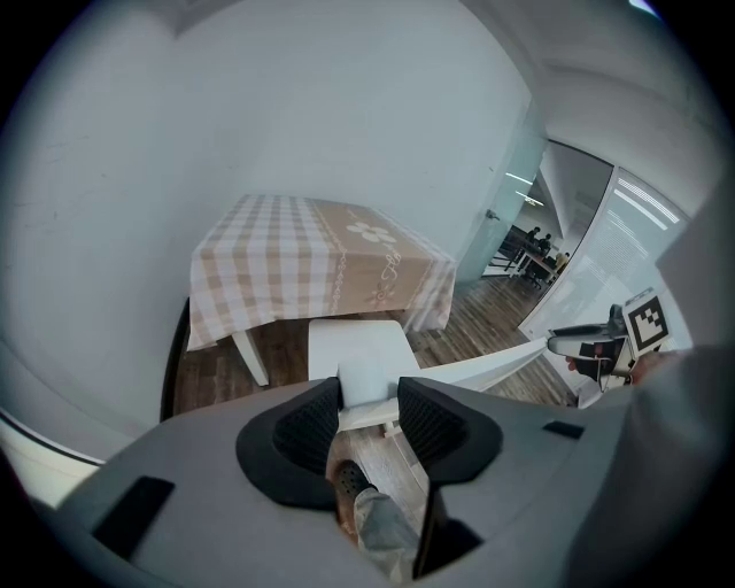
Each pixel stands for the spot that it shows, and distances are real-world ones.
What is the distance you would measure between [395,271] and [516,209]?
7.243 ft

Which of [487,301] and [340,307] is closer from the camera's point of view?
[340,307]

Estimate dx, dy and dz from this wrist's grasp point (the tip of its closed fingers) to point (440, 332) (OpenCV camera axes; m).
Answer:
(0.600, 0.284, 1.300)

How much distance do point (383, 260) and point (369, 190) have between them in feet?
2.364

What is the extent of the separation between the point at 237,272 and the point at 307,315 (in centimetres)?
22.9

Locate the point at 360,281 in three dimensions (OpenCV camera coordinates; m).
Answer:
(-0.028, -0.033, 0.494)

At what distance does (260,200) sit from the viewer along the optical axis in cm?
61.0

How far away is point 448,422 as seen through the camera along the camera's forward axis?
0.191 feet

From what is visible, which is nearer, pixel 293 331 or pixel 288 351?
pixel 288 351

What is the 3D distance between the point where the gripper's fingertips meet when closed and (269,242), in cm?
38.1

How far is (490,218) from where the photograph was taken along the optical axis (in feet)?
4.818

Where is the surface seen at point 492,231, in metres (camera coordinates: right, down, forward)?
(1.354, -0.688, 1.627)

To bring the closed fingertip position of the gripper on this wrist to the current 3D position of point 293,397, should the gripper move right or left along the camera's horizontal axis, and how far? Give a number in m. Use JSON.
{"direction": "left", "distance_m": 0.043}

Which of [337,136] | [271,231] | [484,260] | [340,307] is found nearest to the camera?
[271,231]

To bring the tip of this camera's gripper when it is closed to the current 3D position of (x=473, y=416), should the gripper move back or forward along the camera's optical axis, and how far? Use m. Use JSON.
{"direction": "back", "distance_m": 0.058}

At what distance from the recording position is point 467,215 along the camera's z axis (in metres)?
1.456

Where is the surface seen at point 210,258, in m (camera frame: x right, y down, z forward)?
(-0.330, -0.072, 0.282)

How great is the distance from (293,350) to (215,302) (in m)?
0.695

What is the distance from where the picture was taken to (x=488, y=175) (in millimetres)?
1233

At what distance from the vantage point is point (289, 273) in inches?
15.22

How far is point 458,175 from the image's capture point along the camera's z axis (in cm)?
113.4

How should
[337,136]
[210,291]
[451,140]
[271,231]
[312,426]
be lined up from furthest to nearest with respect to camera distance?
[451,140], [337,136], [271,231], [210,291], [312,426]

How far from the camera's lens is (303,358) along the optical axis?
924 mm

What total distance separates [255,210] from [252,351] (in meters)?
0.505

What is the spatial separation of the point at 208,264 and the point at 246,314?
16.1cm

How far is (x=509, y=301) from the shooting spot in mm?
2386
